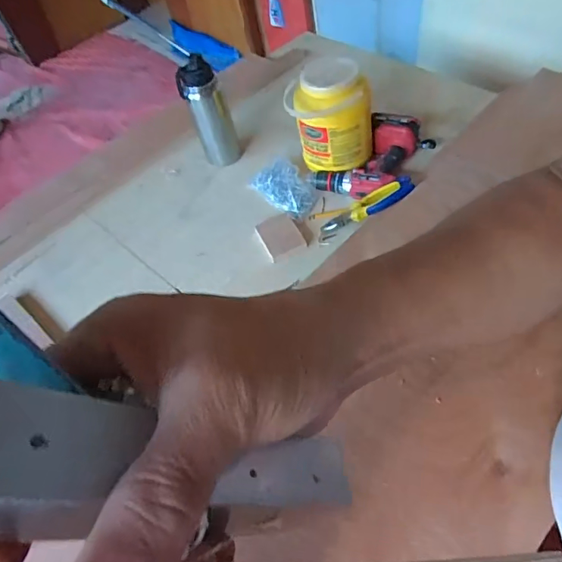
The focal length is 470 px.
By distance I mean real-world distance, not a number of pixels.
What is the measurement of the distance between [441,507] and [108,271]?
82.7cm

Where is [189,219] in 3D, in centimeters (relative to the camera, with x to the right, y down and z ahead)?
(-20.1, -13.8, 107.3)

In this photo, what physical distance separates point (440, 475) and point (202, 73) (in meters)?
0.887

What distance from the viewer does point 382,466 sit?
625 millimetres

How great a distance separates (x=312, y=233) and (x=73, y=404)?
86.8 cm

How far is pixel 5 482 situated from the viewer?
0.393 feet

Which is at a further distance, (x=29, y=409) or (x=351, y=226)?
(x=351, y=226)

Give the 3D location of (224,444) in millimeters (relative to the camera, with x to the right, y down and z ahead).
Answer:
(-17, 49, 140)

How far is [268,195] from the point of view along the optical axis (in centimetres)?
105.8

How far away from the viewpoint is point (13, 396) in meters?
0.133

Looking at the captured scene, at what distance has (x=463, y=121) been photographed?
106.8 cm

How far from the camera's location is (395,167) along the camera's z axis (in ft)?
3.293

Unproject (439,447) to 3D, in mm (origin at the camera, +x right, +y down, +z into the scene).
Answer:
(220, 229, 625)

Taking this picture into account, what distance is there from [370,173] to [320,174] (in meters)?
0.109

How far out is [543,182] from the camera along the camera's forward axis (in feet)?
1.027

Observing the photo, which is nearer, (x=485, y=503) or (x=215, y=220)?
(x=485, y=503)

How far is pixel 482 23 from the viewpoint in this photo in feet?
4.890

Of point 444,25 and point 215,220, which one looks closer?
point 215,220

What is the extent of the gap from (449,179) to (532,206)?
637 mm

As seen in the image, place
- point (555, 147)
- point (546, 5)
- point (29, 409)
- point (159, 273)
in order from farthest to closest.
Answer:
point (546, 5), point (159, 273), point (555, 147), point (29, 409)

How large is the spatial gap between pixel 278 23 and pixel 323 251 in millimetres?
2120

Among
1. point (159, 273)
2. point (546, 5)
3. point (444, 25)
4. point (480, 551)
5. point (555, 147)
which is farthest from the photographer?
point (444, 25)

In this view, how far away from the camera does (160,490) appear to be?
0.417ft
